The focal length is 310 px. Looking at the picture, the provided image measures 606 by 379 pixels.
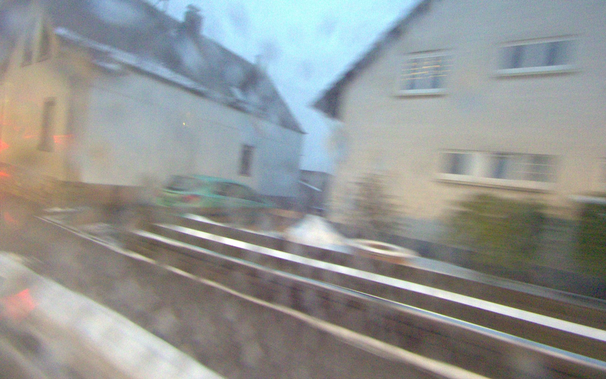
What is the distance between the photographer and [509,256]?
591cm

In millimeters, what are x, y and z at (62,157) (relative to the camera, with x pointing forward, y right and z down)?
(9236, -7155, -1152)

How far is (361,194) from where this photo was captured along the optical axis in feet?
27.2

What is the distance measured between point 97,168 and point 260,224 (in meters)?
5.86

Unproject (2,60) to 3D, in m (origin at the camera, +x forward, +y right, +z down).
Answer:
(13.19, -12.78, -5.59)

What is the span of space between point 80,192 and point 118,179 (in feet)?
3.91

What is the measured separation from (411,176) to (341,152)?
239 centimetres

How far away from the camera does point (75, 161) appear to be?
9424 mm

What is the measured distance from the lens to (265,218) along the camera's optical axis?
347 inches

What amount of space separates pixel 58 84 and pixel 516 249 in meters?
13.2

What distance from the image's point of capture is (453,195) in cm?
838

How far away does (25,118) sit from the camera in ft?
38.5

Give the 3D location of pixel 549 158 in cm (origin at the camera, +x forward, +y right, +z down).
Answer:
(733, 578, -90)

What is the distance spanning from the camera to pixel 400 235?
9.09m

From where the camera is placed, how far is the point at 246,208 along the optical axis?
8.24 meters

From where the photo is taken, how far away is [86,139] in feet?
31.5

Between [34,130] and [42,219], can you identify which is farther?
[34,130]

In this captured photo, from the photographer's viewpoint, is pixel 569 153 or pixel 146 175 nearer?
pixel 569 153

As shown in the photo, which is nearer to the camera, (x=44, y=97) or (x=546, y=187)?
(x=546, y=187)

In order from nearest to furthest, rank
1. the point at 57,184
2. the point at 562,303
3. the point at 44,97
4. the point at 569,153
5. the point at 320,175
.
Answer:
the point at 562,303, the point at 569,153, the point at 57,184, the point at 44,97, the point at 320,175

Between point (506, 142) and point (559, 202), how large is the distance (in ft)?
5.76

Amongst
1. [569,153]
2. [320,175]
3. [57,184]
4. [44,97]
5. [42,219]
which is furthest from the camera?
[320,175]

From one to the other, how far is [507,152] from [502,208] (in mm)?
2563
